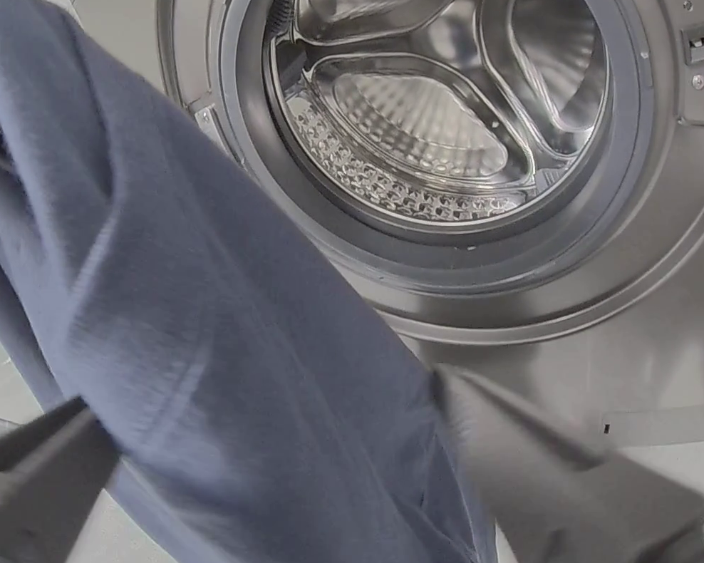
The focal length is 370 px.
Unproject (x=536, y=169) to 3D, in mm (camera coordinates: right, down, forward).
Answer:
(291, -158, 540)

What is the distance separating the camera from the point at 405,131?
0.56 m

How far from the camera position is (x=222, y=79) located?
27.5cm

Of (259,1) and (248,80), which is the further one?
(248,80)

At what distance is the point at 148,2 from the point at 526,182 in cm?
56.8

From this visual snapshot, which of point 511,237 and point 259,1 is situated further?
point 511,237

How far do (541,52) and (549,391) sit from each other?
16.31 inches

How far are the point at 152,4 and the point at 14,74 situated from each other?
0.30m

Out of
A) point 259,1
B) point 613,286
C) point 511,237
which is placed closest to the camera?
point 259,1

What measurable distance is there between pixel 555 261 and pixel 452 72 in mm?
330

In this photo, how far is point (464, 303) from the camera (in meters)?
0.36

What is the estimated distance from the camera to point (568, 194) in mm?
293

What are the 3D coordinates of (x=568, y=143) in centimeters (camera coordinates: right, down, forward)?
(32.7, -18.3, 49.2)

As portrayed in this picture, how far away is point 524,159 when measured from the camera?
1.761ft

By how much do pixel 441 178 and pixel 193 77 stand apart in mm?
412

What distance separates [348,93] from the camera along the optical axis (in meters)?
0.57

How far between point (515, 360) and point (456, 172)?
320 mm

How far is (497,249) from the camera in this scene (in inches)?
13.25

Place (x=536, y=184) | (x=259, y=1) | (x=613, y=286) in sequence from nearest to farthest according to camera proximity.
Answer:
(x=259, y=1), (x=613, y=286), (x=536, y=184)

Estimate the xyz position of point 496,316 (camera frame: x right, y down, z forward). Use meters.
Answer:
(0.136, 0.037, 0.356)

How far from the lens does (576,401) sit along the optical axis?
38.8 centimetres

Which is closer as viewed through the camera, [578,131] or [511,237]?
[511,237]

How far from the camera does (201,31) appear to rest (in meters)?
0.26
